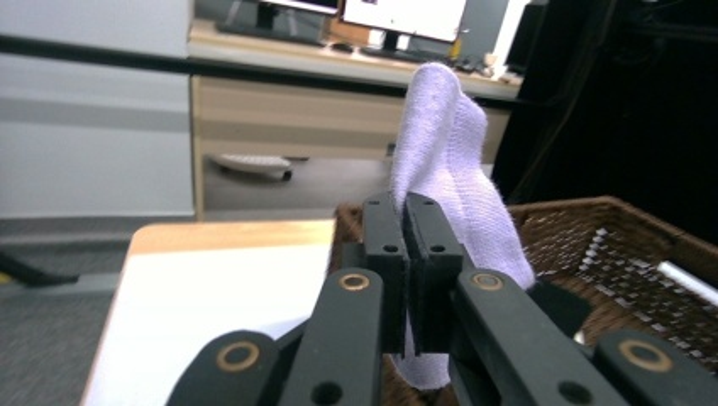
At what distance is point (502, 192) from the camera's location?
1.663m

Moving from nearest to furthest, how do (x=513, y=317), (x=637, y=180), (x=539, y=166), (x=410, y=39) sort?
(x=513, y=317) < (x=637, y=180) < (x=539, y=166) < (x=410, y=39)

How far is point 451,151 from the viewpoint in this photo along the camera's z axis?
13.4 cm

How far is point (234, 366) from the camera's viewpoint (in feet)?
0.176

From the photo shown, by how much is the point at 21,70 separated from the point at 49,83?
0.068 metres

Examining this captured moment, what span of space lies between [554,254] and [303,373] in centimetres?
49.0

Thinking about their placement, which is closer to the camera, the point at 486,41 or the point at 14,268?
the point at 14,268

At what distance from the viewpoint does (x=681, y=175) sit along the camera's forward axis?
3.943 ft

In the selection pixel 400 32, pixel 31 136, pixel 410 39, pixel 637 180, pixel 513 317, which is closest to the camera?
pixel 513 317

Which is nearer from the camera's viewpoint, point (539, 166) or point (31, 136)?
point (31, 136)

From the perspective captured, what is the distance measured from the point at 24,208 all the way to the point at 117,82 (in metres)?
0.568

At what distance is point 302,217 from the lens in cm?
168.5

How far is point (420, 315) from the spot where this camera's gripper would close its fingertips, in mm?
37

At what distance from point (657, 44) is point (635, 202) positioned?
0.550 meters

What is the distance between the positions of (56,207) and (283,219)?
817mm

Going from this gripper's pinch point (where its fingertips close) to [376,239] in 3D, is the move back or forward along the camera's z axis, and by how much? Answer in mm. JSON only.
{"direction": "back", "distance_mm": 27}

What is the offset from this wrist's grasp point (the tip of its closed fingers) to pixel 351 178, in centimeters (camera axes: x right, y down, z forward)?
(-5.8, -15.4, 206.9)

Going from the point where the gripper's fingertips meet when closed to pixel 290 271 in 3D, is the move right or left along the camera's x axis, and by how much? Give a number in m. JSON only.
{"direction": "left", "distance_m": 0.088}

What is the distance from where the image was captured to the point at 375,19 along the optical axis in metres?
1.703

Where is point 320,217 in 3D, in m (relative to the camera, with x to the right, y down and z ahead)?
(-0.181, 0.066, 1.724)

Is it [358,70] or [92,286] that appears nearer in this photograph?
[92,286]

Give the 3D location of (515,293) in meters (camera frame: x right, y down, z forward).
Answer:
(0.029, 0.017, 0.067)

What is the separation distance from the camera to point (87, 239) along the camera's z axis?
4.338 feet

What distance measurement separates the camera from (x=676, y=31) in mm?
1208

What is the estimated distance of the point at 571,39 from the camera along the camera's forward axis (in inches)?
54.08

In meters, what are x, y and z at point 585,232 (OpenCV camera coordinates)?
(0.291, 0.038, 0.472)

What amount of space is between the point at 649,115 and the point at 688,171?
0.788ft
